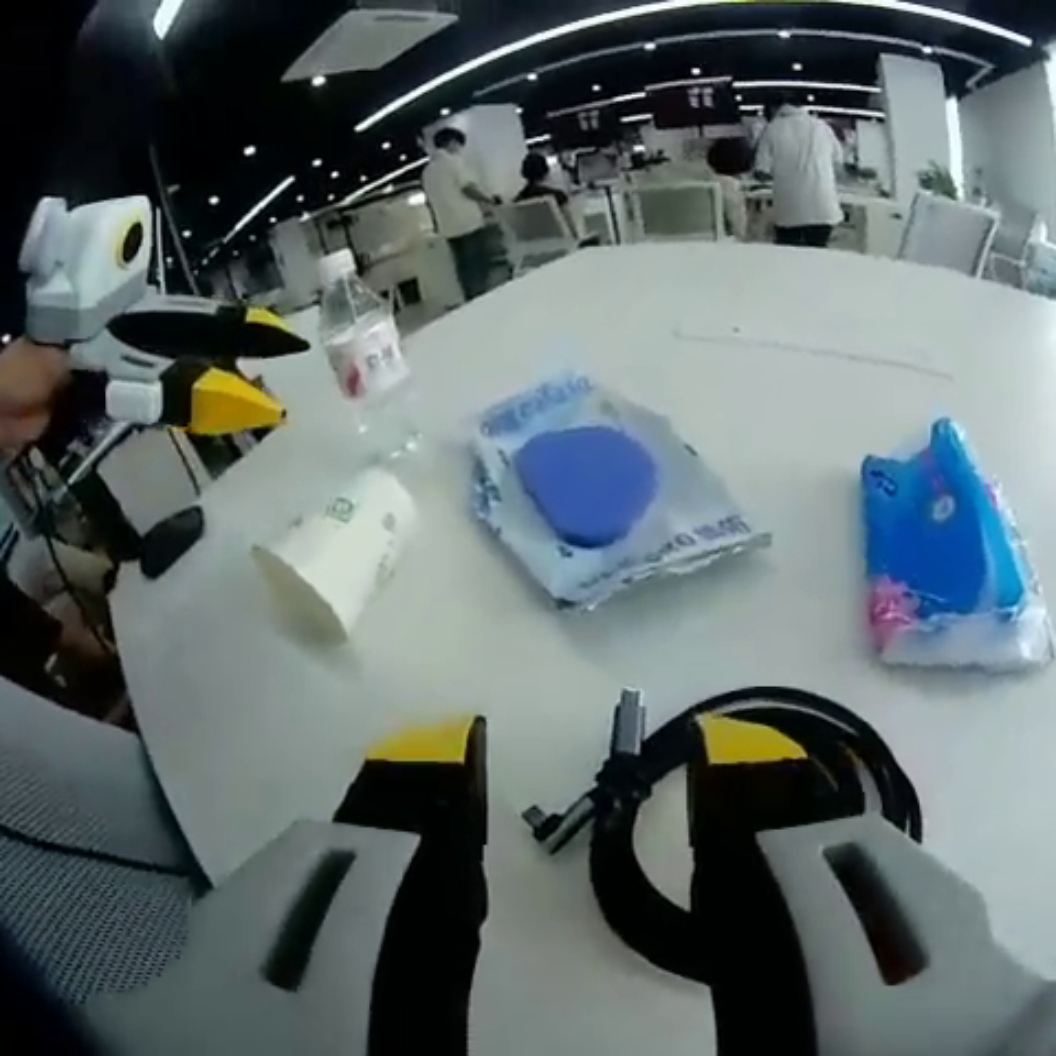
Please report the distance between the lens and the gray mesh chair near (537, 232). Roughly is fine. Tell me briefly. Around 2.50m.
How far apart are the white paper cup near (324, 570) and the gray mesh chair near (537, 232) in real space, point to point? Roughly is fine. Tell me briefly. roughly 2.94m
